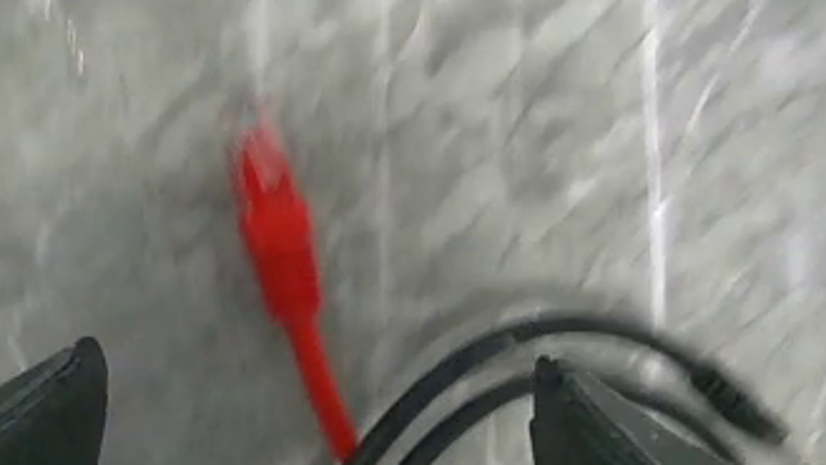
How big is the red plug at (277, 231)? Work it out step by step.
Actual size: about 3.9 cm
Edges: (253, 133), (300, 323)
Size in pixels = sqrt((300 - 253)^2 + (323 - 133)^2) = 196 px
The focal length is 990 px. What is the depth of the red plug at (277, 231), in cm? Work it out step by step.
Depth = focal length * actual size / size in pixels = 990 * 3.9 / 196 = 19.7 cm
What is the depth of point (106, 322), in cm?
19.0
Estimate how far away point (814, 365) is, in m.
0.277
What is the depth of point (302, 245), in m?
0.197
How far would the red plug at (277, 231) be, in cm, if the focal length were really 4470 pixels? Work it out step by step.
Depth = focal length * actual size / size in pixels = 4470 * 3.9 / 196 = 88.9 cm
